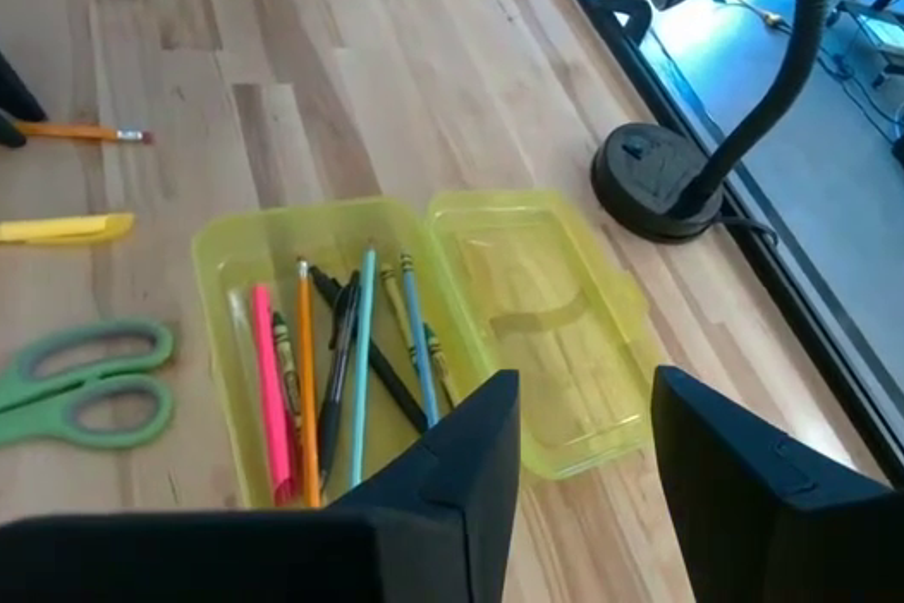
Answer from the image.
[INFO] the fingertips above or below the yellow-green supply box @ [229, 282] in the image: below
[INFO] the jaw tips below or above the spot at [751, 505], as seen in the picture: above
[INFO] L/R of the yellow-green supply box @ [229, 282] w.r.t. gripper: left
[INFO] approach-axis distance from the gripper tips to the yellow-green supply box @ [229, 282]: 9 inches
